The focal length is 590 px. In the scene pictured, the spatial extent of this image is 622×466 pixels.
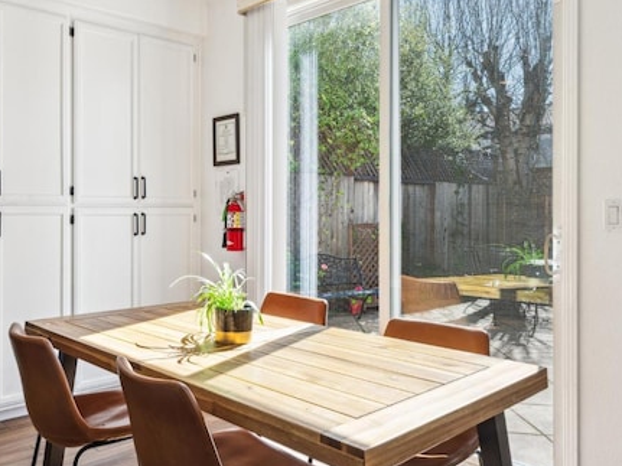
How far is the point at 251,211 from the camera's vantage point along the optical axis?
3754 millimetres

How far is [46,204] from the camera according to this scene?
341 cm

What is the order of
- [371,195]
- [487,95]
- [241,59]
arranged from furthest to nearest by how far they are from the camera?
[241,59] > [371,195] > [487,95]

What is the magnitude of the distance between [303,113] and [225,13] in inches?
39.7

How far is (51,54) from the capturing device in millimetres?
3411

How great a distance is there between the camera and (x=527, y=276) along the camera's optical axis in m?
2.61

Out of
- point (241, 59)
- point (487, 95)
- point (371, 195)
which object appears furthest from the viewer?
point (241, 59)

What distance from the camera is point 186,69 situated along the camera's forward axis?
13.4ft

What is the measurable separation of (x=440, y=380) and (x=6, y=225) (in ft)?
8.89

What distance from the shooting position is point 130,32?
12.4 feet

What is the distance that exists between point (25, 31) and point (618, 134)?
3.09 m

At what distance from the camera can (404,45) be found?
3.05 metres

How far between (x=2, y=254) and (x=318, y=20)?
231 centimetres

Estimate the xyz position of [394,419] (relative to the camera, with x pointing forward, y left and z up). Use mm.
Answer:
(1259, -176, -394)

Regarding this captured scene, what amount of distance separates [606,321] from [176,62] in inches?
122

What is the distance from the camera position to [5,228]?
10.6 feet

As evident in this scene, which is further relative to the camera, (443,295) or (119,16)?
(119,16)

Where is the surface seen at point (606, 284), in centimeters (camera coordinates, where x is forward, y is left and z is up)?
(231, -113, -20)

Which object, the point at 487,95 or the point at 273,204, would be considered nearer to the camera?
the point at 487,95

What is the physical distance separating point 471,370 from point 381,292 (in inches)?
57.9

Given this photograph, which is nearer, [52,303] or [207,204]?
[52,303]

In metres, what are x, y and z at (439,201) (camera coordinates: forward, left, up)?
(2.91, -0.63, 0.16)

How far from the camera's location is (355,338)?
6.75 ft
